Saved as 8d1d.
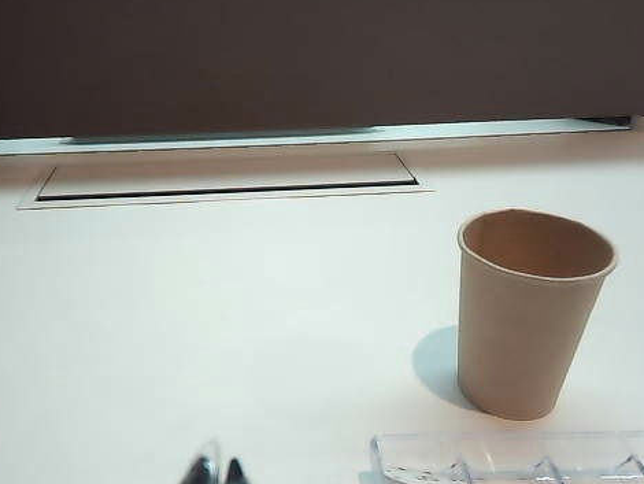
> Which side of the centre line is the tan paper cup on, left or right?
Right
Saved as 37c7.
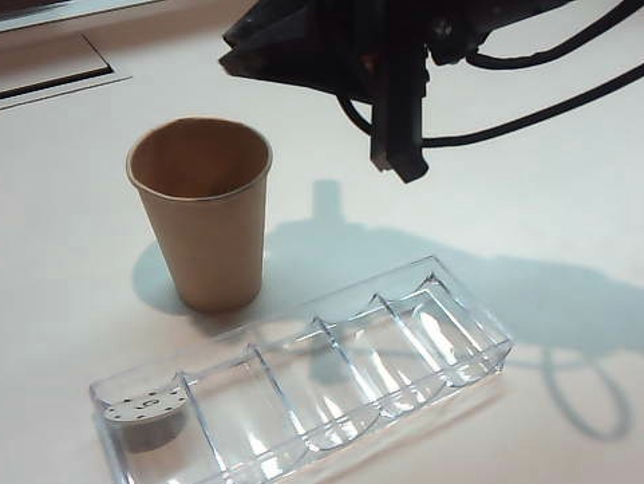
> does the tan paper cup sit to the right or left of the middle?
Left
